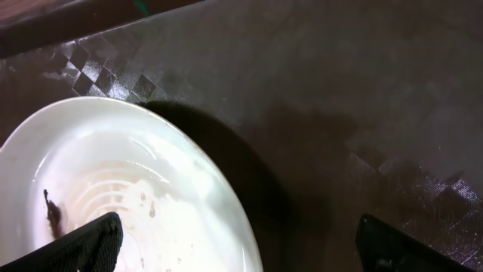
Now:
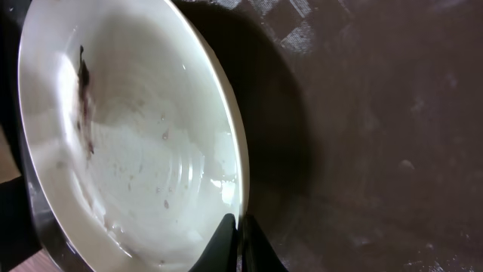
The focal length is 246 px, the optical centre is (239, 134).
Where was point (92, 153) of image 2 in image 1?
out of view
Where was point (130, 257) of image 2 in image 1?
out of view
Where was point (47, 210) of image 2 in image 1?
out of view
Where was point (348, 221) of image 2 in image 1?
out of view
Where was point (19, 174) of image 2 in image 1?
out of view
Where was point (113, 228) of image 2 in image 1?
out of view
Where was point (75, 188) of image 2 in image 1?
out of view
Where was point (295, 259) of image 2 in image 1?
out of view
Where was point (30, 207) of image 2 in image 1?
out of view
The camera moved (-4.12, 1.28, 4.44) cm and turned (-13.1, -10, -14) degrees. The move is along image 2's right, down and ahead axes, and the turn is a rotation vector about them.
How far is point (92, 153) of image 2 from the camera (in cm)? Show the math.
Same point in image 1: out of view, so can't triangulate
Depth by eye ≈ 16.6 cm
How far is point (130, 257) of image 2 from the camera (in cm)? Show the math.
Same point in image 1: out of view, so can't triangulate
Depth by eye ≈ 16.5 cm
